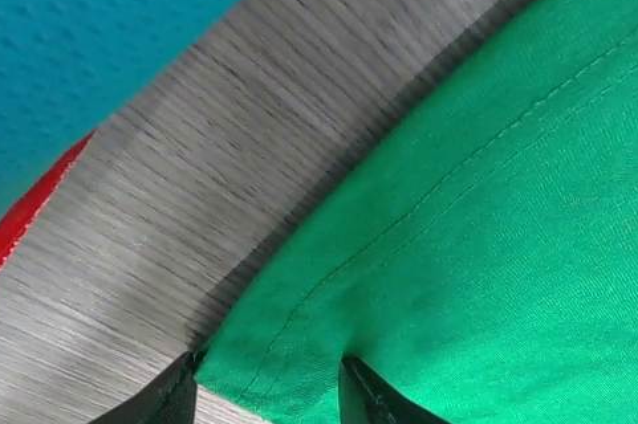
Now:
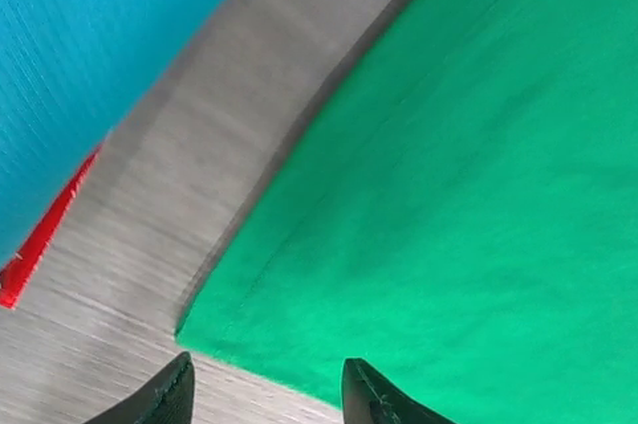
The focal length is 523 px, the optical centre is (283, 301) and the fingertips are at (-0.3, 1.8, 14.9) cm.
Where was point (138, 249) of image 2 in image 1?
[135, 253]
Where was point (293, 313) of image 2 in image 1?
[333, 351]
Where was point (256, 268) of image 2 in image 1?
[295, 297]
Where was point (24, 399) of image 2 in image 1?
out of view
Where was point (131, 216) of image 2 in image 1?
[130, 210]
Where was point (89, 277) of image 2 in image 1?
[68, 281]
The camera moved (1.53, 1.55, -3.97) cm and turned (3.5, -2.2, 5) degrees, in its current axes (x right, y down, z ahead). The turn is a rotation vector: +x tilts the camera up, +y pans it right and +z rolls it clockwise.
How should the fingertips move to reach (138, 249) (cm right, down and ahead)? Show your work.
Match in image 1: (135, 253)
Lens distortion: small
With the camera's turn undone = (135, 253) rotated by (-3.5, 2.2, -5) degrees = (155, 297)
Shift in y = 297 - 249 = 48 px
Pixels from centre = 297 - 301 = -4 px
Depth = (focal length * move down - pixels from centre * move ahead) / shift = (523 * 1.55 - (-4) * (-3.97)) / 48 = (810.65 - 15.88) / 48 = 794.77 / 48 = 16.6 cm
Right of the camera = (x - centre x) * depth / focal length = (138 - 283) * 16.6 / 523 = -4.6 cm
Down from the camera = (y - centre y) * depth / focal length = (249 - 301) * 16.6 / 523 = -1.7 cm
Offset = (right, down, depth) - fingertips = (-4.6, -1.7, 16.6) - (-0.3, 1.8, 14.9) = (-4.3, -3.5, 1.7) cm
Between the fingers? no
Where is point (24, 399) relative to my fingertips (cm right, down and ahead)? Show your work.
Match in image 1: out of view, so can't triangulate
Estimated depth ≈ 21.8 cm
Right of the camera ≈ -10.9 cm
Down from the camera ≈ 4.2 cm
Offset = (right, down, depth) - fingertips = (-10.9, 4.2, 21.8) - (-0.3, 1.8, 14.9) = (-10.6, 2.4, 6.9) cm
Between the fingers? no
